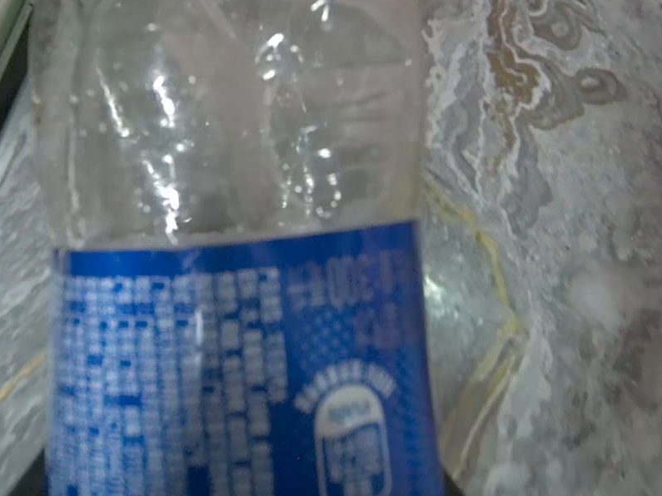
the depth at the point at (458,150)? 15.1 centimetres
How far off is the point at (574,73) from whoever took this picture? 17.1 centimetres
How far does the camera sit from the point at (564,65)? 17.0 centimetres
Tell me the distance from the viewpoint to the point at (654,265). 17.8 centimetres
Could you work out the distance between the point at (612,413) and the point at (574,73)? 8.6 centimetres
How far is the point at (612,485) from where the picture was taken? 16.4 centimetres
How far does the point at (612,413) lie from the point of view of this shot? 16.6 centimetres
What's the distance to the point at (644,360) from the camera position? 17.3 centimetres
